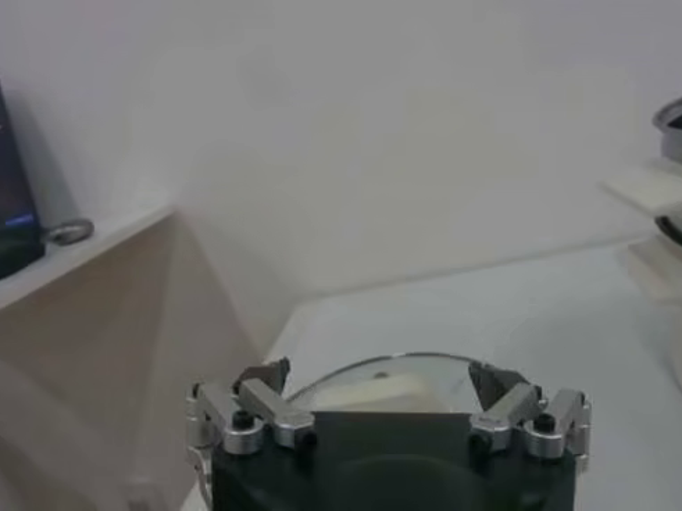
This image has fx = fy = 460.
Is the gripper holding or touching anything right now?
It's hard to tell, because the gripper's dark body hides part of the clear round object just beyond it.

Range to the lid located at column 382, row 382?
It's roughly 36.9 centimeters from the lens.

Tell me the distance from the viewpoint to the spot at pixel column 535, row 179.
Somewhere near 62.2 centimeters.

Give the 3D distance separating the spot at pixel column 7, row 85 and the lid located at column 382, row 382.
I get 78.3 centimeters.

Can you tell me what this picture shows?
A gripper with metal finger joints is over a white tabletop by a pale wall, with a round, clear, rimmed object partly hidden behind it, a shelf on the left and some items at the right edge.

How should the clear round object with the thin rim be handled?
Grip it gently and keep it level, since it looks like glass and could break if dropped.

